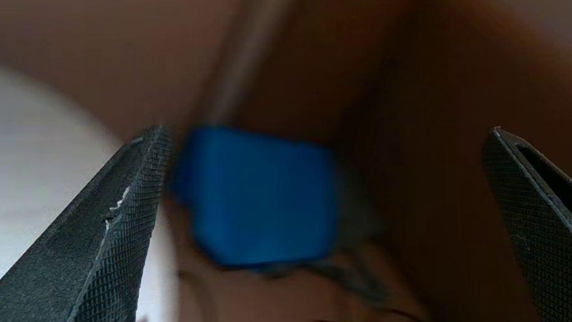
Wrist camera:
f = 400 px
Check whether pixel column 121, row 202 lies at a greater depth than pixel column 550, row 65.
No.
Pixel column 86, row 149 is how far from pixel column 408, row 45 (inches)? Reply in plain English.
From pixel column 408, row 45 to pixel column 86, row 149 it is 23.0 in.
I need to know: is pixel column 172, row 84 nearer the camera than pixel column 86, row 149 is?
No.
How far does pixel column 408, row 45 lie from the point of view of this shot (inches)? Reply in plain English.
Relative to the camera, pixel column 408, row 45 sits at a depth of 29.3 in.
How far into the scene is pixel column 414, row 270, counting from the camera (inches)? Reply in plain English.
The distance from the camera to pixel column 414, row 270 comes out to 31.5 in.
